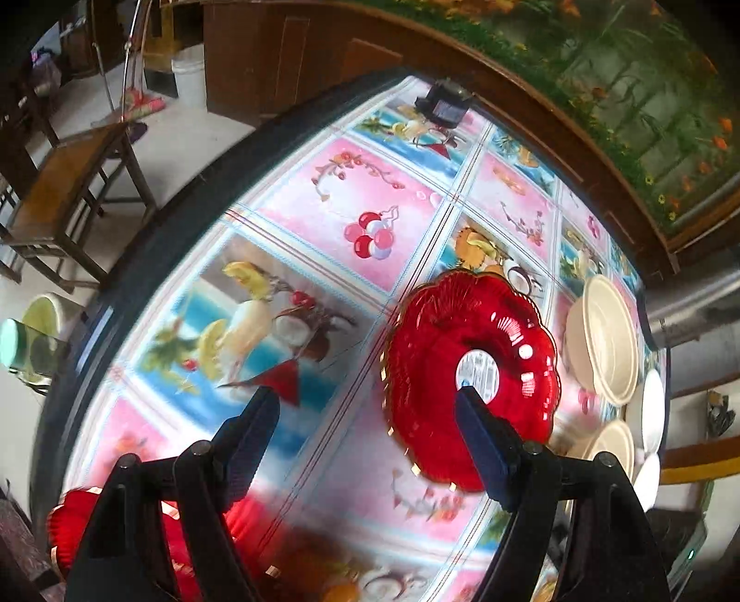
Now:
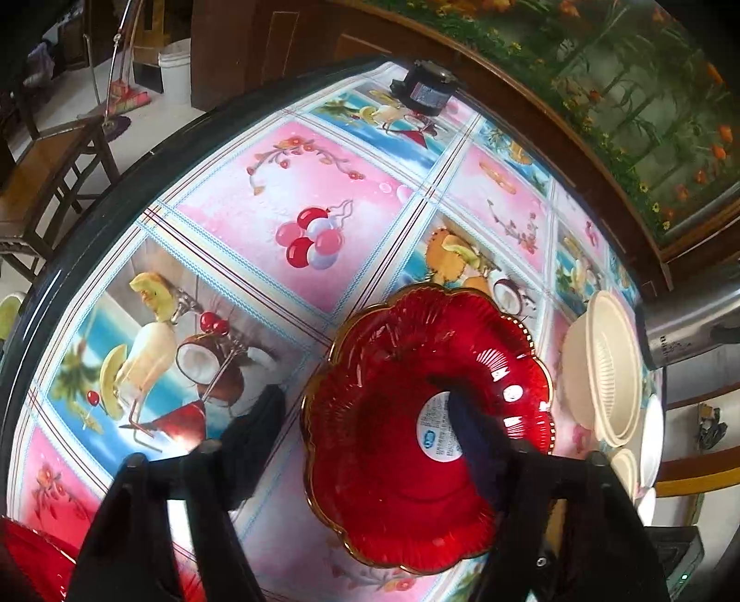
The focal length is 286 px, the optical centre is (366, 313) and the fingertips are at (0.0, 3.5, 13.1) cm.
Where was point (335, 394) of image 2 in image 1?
[400, 351]
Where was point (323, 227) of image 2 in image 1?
[378, 227]
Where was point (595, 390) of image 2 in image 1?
[592, 354]
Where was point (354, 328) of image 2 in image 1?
[410, 302]
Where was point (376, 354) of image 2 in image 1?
[424, 321]
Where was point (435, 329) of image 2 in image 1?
[466, 304]
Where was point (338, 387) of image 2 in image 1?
[401, 346]
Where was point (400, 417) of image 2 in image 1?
[443, 368]
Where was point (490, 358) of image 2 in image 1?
[507, 326]
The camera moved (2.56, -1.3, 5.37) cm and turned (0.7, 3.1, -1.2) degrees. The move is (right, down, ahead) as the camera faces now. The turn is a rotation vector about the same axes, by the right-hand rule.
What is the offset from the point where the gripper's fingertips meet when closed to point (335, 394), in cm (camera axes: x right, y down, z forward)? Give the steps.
In image 1: (400, 351)
Lens distortion: small
Without the rotation = (400, 351) rotated by (-0.7, -3.1, 1.2) degrees = (384, 355)
Shift in x = 384 - 335 = 49 px
Pixels from centre = 384 - 366 = 18 px
Depth = (focal length * move right - pixels from centre * move ahead) / shift = (286 * 2.56 - 18 * 5.37) / 49 = (732.16 - 96.66) / 49 = 635.5 / 49 = 13.0 cm
Right of the camera = (x - centre x) * depth / focal length = (335 - 366) * 13.0 / 286 = -1.4 cm
Down from the camera = (y - centre y) * depth / focal length = (394 - 313) * 13.0 / 286 = 3.7 cm
From the fingertips = (right, down, depth) - fingertips = (-1.4, 3.7, 13.0) - (0.0, 3.5, 13.1) = (-1.4, 0.2, -0.1) cm
Would closing now pinch that exact spot? yes
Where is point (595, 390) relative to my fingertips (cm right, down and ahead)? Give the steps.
In image 1: (592, 354)
Lens distortion: too large to triangulate
Estimated depth ~ 14.9 cm
Right of the camera ~ 16.2 cm
Down from the camera ~ 5.4 cm
From the fingertips = (right, down, depth) - fingertips = (16.2, 5.4, 14.9) - (0.0, 3.5, 13.1) = (16.2, 1.9, 1.8) cm
Would closing now pinch that exact spot? no
